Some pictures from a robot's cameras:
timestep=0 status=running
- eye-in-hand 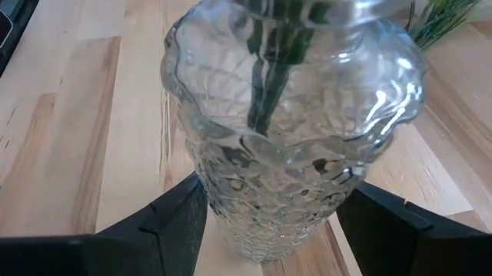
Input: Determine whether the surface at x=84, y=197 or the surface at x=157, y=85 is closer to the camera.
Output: The surface at x=84, y=197
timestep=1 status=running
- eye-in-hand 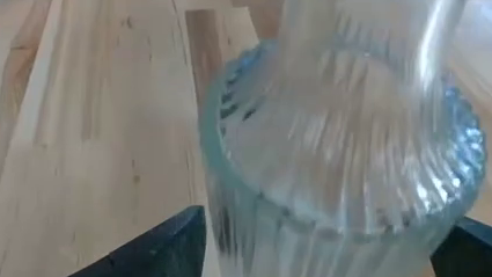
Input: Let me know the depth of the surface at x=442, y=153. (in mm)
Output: Approximately 70 mm
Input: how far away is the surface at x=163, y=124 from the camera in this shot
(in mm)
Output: Approximately 197 mm
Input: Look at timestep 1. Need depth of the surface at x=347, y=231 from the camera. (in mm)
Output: Approximately 67 mm
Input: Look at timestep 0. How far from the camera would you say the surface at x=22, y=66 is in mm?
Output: Approximately 184 mm
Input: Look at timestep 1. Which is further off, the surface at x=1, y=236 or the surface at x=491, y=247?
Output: The surface at x=1, y=236
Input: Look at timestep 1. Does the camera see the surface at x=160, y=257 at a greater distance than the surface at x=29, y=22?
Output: No
